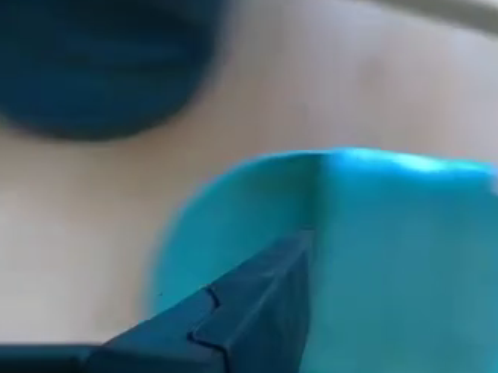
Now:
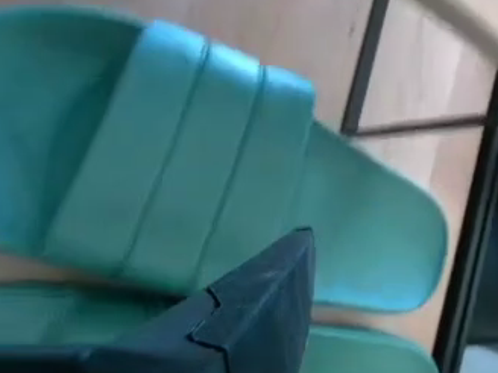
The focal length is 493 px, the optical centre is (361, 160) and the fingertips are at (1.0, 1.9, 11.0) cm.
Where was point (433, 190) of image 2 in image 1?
out of view
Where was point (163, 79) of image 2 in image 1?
[357, 197]
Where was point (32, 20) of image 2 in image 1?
[243, 176]
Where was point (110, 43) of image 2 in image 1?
[302, 177]
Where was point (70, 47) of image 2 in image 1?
[276, 189]
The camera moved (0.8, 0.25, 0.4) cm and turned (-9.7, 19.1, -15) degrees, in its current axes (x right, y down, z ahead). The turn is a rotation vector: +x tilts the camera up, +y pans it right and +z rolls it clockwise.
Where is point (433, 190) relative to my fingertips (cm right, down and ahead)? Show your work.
In image 1: out of view, so can't triangulate
Depth ≈ 32.8 cm
Right of the camera = (x - centre x) × depth / focal length = (433 - 361) × 32.8 / 493 = 4.8 cm
Down from the camera = (y - centre y) × depth / focal length = (190 - 160) × 32.8 / 493 = 2.0 cm
Offset = (right, down, depth) - fingertips = (4.8, 2.0, 32.8) - (1.0, 1.9, 11.0) = (3.8, 0.1, 21.8) cm
Would the fingertips close on that exact spot? no
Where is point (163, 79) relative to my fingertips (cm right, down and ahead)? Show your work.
In image 1: (357, 197)
Lens distortion: small
With the camera's turn undone = (357, 197) rotated by (9.7, -19.1, 15) degrees = (188, 88)
Parallax in x = 188 - 163 = 25 px
Pixels from centre = 188 - 361 = -173 px
Depth = (focal length × move right - pixels from centre × move ahead) / parallax = (493 × 0.8 - (-173) × 0.4) / 25 = (394.4 - (-69.2)) / 25 = 463.6 / 25 = 18.5 cm
Right of the camera = (x - centre x) × depth / focal length = (163 - 361) × 18.5 / 493 = -7.4 cm
Down from the camera = (y - centre y) × depth / focal length = (79 - 160) × 18.5 / 493 = -3.0 cm
Offset = (right, down, depth) - fingertips = (-7.4, -3.0, 18.5) - (1.0, 1.9, 11.0) = (-8.4, -4.9, 7.5) cm
Would the fingertips close on that exact spot? no
